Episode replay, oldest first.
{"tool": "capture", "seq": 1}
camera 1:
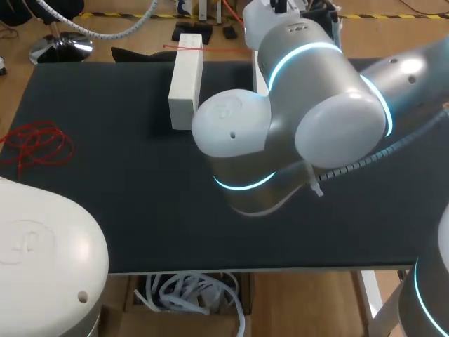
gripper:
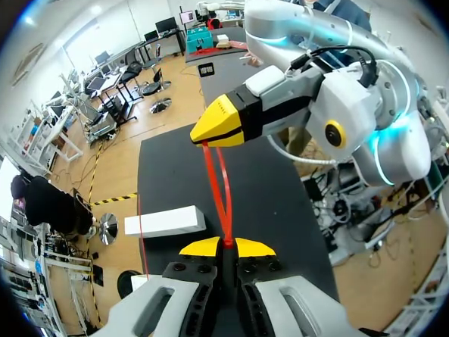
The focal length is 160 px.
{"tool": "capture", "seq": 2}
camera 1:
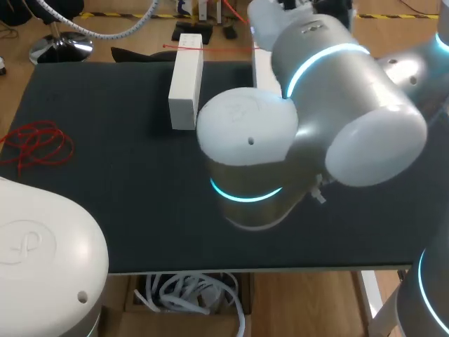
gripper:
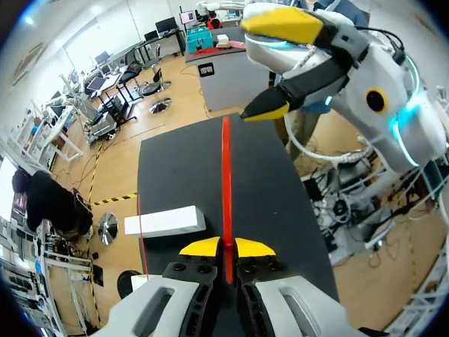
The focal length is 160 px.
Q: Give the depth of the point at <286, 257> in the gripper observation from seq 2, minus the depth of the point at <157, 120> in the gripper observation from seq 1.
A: -1.6 meters
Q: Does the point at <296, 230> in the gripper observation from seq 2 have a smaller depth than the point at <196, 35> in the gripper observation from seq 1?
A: yes
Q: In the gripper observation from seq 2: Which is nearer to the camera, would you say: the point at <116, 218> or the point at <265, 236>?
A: the point at <265, 236>
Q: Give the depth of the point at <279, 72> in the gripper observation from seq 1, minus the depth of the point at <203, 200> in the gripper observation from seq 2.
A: -0.5 meters
